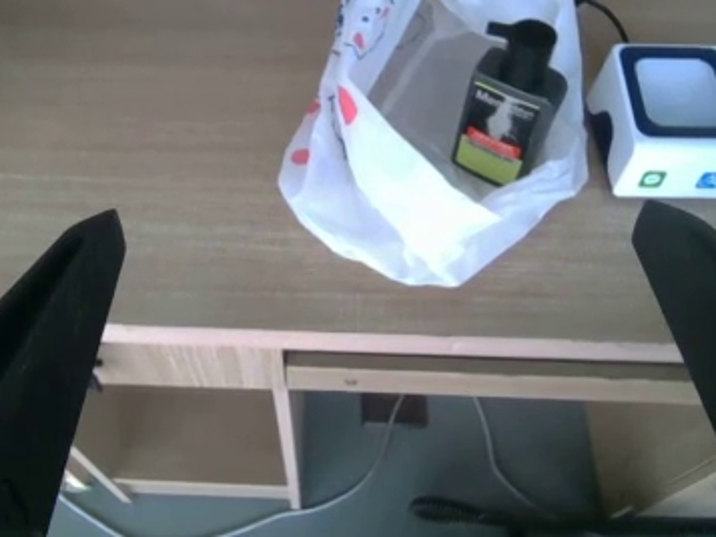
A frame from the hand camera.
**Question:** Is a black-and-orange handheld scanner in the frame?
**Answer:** no

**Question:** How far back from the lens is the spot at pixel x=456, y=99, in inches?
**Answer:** 22.5 inches

